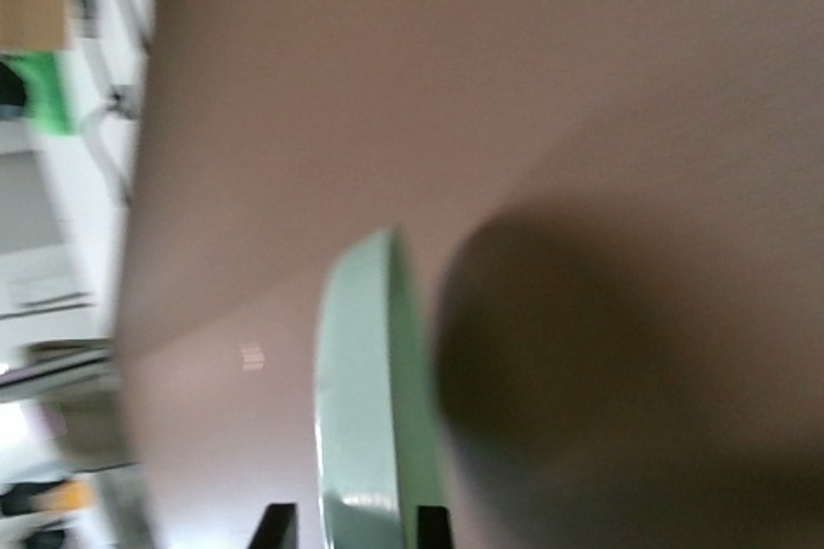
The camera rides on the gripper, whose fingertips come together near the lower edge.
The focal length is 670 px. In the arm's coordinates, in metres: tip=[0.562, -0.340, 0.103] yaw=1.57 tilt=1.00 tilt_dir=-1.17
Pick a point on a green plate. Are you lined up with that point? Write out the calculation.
Green plate: pixel (373, 456)
Going straight down, the gripper lands at: (363, 539)
Error right in the picture: about -0.011 m
Error up in the picture: about 0.014 m
Picture right, in the arm's axes = (cos(yaw), sin(yaw)) = (cos(1.57), sin(1.57)) = (0.001, 1.000)
Picture up, in the arm's axes = (-sin(yaw), cos(yaw)) = (-1.000, 0.001)
Move = error right * picture right + error up * picture up = -0.011 * (0.001, 1.000) + 0.014 * (-1.000, 0.001) = (-0.014, -0.011) m
Goal = tip + move = (0.562, -0.340) + (-0.014, -0.011) = (0.548, -0.351) m
Distance to move = sqrt((-0.014)^2 + (-0.011)^2) = 0.018 m
Lined up (within 0.02 m)? 0.018 < 0.02, so yes
